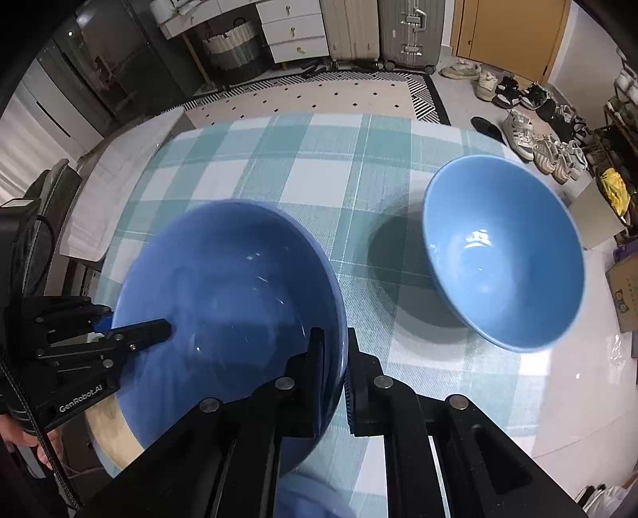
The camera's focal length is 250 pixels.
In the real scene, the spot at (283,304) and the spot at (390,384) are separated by 4 inches, point to point.
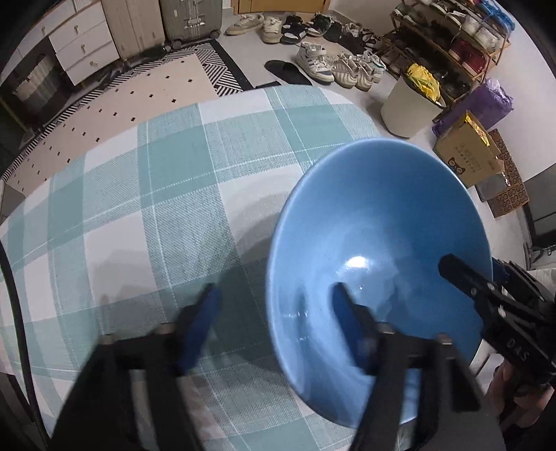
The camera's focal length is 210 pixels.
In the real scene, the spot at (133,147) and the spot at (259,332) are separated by 8 inches, point to point.
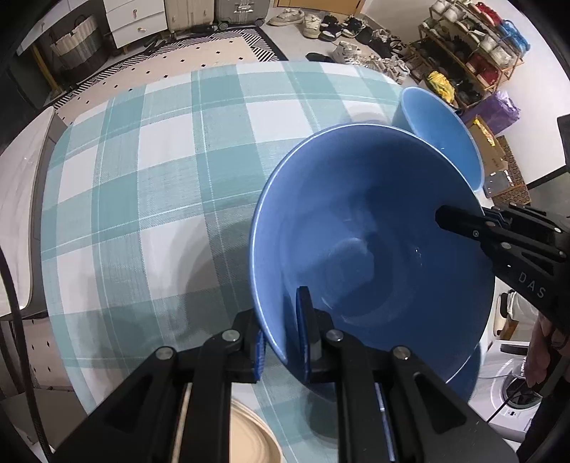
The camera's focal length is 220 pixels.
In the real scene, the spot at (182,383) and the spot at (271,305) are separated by 2 inches, point to point.
